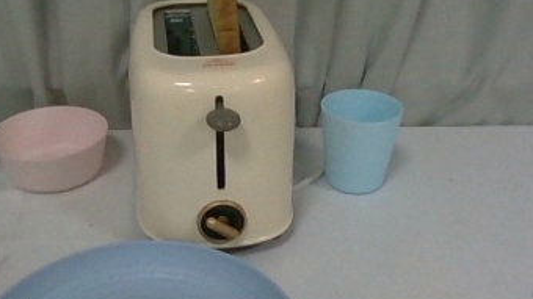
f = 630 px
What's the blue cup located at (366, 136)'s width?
2.6 in
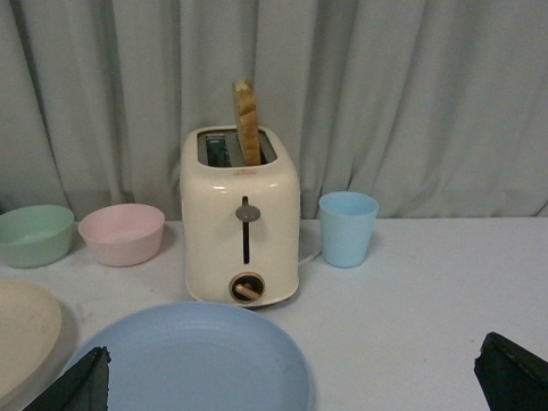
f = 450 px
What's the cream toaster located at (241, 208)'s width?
5.0 in
